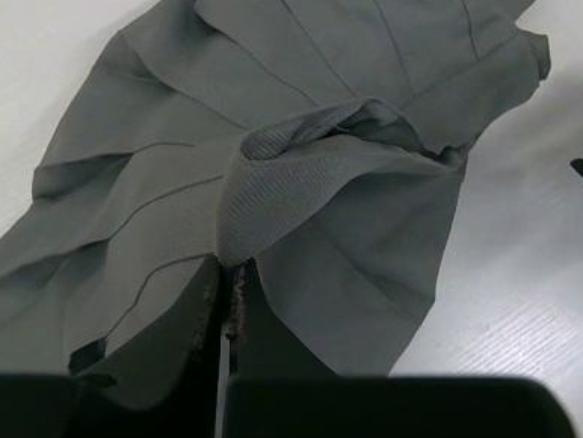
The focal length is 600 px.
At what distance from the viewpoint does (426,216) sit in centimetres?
36.2

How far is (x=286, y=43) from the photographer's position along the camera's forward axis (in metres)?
0.346

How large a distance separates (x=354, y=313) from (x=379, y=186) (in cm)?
7.5

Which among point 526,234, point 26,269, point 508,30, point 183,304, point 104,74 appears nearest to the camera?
point 183,304

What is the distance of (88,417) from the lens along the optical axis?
36 mm

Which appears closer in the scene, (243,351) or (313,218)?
(243,351)

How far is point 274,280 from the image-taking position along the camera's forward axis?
1.081 ft

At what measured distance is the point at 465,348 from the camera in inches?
14.85

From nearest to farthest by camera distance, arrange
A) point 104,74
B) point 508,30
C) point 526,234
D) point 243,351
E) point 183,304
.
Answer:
point 243,351 < point 183,304 < point 104,74 < point 508,30 < point 526,234

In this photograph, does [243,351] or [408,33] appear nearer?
[243,351]

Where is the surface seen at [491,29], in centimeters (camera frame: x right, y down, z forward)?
(11.9, -11.4, 35.9)

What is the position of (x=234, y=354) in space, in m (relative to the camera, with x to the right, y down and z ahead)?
(-0.008, 0.020, 0.087)

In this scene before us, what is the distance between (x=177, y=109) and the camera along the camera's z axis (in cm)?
33.4

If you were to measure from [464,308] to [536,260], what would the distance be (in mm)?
59

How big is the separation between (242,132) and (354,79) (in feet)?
0.239

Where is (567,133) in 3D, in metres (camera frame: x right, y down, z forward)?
(0.184, -0.057, 0.407)

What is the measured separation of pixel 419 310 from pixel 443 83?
0.136 metres

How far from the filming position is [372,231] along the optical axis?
347 mm

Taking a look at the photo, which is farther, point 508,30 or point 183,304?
point 508,30

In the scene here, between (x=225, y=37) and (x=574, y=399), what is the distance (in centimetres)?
31.2

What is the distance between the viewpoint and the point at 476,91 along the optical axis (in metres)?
0.362

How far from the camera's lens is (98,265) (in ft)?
1.004

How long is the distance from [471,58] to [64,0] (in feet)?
0.828
